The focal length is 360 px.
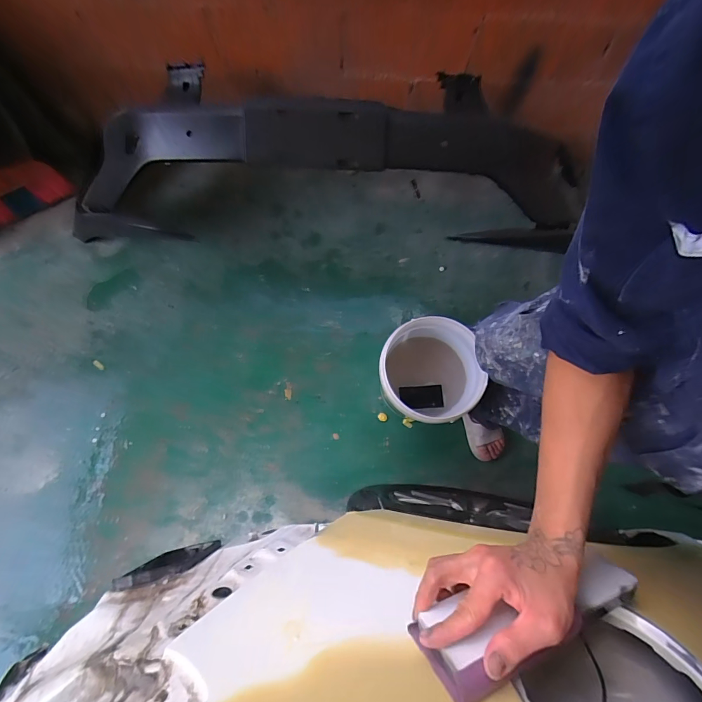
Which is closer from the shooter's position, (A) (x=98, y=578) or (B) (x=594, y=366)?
(B) (x=594, y=366)

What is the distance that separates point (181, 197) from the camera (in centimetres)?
130.5

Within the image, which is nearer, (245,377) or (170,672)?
(170,672)

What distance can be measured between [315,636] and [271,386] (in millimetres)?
987

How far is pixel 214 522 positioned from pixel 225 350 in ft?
1.91

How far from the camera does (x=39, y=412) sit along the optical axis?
1.26 metres

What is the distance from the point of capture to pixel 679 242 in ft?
0.70

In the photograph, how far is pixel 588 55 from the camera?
105.5cm

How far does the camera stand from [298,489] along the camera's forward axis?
1.21 m

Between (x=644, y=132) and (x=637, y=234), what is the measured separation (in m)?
0.06

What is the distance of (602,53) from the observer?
106.8 centimetres

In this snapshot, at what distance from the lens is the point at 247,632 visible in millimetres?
347

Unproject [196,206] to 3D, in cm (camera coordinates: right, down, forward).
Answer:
(-57.9, -54.1, 133.5)

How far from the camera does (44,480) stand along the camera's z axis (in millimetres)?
1206

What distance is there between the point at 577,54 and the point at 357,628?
4.879ft

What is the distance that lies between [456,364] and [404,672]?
2.941 feet

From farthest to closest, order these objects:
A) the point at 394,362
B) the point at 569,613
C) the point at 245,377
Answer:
1. the point at 245,377
2. the point at 394,362
3. the point at 569,613

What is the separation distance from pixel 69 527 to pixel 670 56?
1643mm

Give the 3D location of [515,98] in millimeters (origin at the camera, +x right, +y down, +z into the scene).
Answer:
(504, -775, 1095)

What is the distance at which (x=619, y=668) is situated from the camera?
39.3cm

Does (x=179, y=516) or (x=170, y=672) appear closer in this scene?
(x=170, y=672)

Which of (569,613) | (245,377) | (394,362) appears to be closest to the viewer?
(569,613)

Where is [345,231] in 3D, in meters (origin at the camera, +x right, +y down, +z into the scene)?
(-0.021, -0.466, 1.390)
